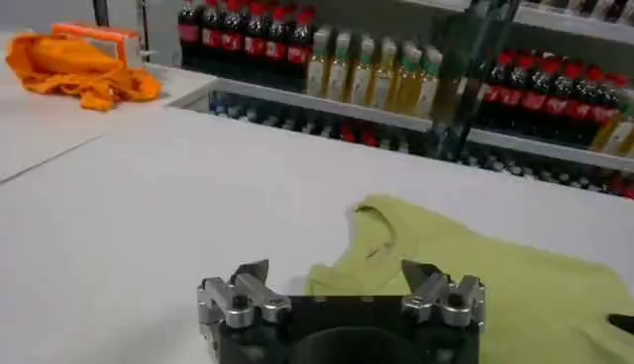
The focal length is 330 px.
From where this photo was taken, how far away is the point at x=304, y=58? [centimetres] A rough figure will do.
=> 104 centimetres
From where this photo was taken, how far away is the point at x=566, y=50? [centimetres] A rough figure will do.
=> 122 centimetres
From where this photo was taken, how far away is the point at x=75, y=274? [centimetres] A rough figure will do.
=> 26 centimetres
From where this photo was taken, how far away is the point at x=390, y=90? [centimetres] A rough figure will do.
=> 107 centimetres
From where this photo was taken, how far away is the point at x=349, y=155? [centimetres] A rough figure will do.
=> 55 centimetres
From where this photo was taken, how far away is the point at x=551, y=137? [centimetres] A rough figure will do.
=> 108 centimetres
